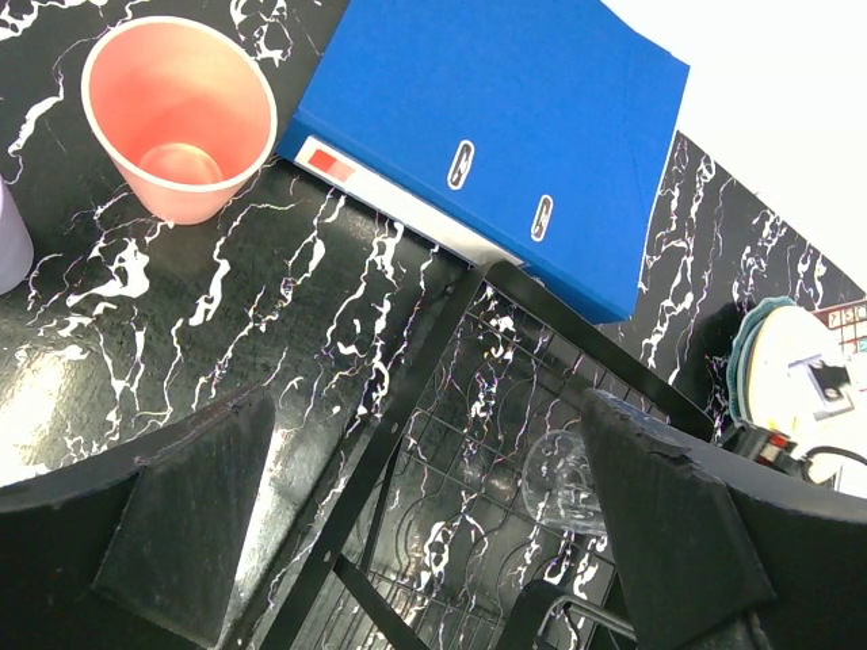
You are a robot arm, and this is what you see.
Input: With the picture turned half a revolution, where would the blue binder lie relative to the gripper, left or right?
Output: left
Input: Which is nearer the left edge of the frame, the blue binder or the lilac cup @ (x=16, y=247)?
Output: the lilac cup
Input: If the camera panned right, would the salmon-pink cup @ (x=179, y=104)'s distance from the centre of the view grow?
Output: yes
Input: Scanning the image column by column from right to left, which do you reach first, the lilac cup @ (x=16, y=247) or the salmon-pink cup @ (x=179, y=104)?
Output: the salmon-pink cup
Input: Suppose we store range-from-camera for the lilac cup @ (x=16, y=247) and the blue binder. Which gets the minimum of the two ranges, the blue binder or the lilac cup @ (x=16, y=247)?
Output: the lilac cup
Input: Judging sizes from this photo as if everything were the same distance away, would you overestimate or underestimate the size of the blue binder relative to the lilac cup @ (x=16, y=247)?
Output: underestimate
